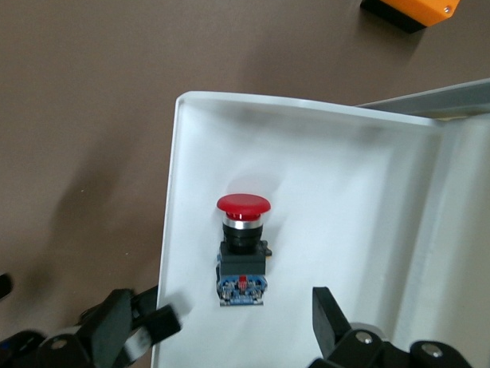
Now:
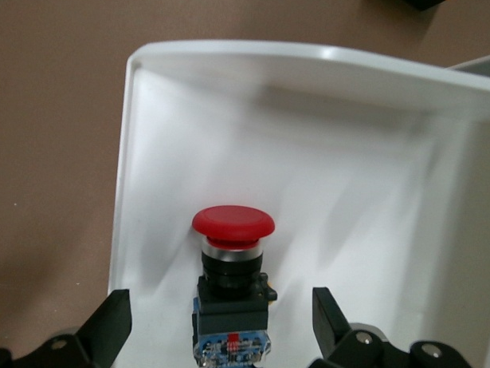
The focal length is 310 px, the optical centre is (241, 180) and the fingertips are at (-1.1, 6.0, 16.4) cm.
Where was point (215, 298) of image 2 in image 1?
[231, 252]
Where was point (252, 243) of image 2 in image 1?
[256, 218]
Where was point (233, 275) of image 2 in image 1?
[243, 238]
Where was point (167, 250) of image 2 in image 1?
[201, 222]
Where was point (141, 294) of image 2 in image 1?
[183, 250]
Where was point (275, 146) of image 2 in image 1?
[275, 151]
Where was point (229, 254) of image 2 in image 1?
[240, 224]
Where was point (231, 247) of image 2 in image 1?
[241, 220]
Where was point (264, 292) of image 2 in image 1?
[263, 251]
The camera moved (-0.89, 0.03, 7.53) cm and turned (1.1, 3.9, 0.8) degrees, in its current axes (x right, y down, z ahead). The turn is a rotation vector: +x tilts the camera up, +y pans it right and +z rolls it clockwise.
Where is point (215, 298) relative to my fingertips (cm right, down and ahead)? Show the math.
Match in image 1: (231, 252)
Lens distortion: small
With the camera's turn undone = (231, 252) rotated by (-1.1, -3.9, -0.8) degrees = (211, 259)
Parallax in y = 259 − 298 = -39 px
Pixels from centre = 259 − 180 = 79 px
Depth = (focal length × move down − pixels from centre × move ahead) / parallax = (310 × 0.03 − 79 × 7.53) / (-39) = (9.3 − 594.87) / (-39) = -585.57 / (-39) = 15.0 cm
Right of the camera = (x − centre x) × depth / focal length = (215 − 241) × 15.0 / 310 = -1.3 cm
Down from the camera = (y − centre y) × depth / focal length = (298 − 180) × 15.0 / 310 = 5.7 cm
Offset = (right, down, depth) − fingertips = (-1.3, 5.7, 15.0) − (-1.1, 6.0, 16.4) = (-0.2, -0.3, -1.4) cm
Would closing now pinch that exact spot? yes
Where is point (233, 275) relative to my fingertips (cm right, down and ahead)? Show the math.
Match in image 1: (243, 238)
Lens distortion: small
With the camera's turn undone = (243, 238) rotated by (-1.1, -3.9, -0.8) degrees = (223, 244)
Parallax in y = 244 − 275 = -31 px
Pixels from centre = 244 − 180 = 64 px
Depth = (focal length × move down − pixels from centre × move ahead) / parallax = (310 × 0.03 − 64 × 7.53) / (-31) = (9.3 − 481.92) / (-31) = -472.62 / (-31) = 15.2 cm
Right of the camera = (x − centre x) × depth / focal length = (233 − 241) × 15.2 / 310 = -0.4 cm
Down from the camera = (y − centre y) × depth / focal length = (275 − 180) × 15.2 / 310 = 4.7 cm
Offset = (right, down, depth) − fingertips = (-0.4, 4.7, 15.2) − (-1.1, 6.0, 16.4) = (0.7, -1.3, -1.2) cm
Would closing now pinch that exact spot? maybe
